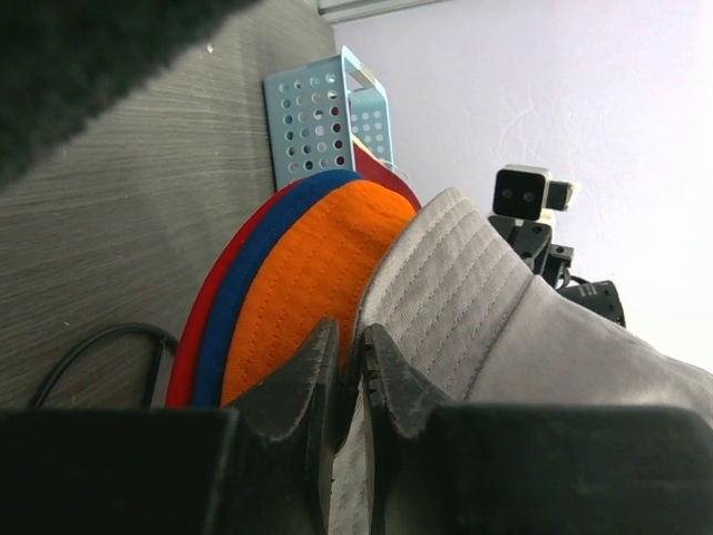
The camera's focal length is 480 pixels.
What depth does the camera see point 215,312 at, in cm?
17.2 centimetres.

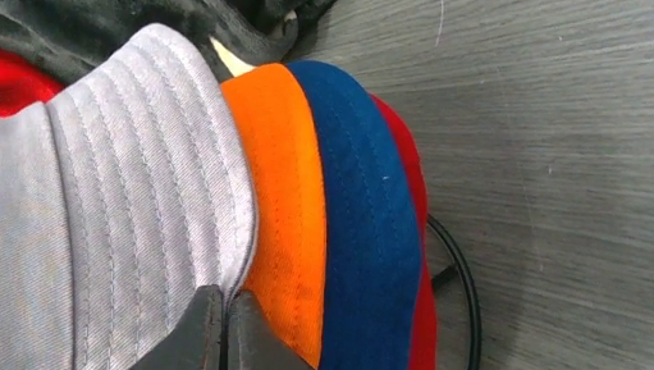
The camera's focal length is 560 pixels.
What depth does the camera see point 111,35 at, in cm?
36.6 centimetres.

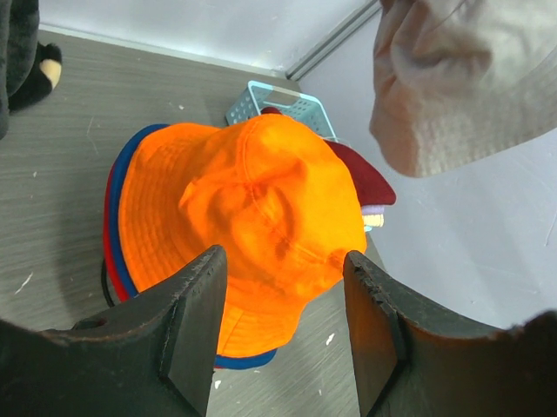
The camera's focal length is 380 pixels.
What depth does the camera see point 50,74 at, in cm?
45.9 centimetres.

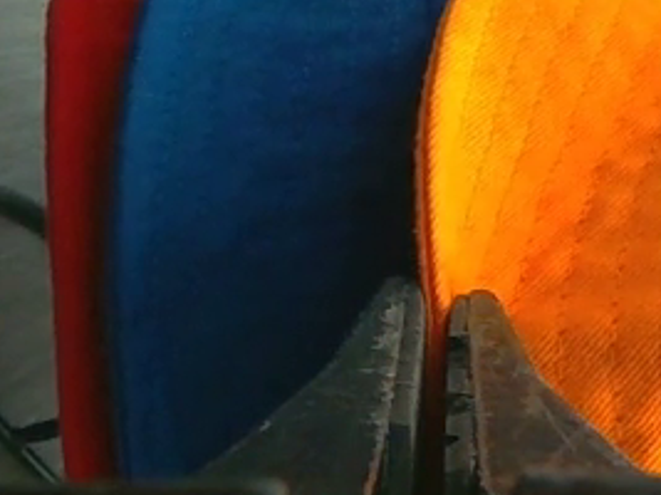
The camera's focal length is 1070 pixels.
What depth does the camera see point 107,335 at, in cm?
15.1 centimetres.

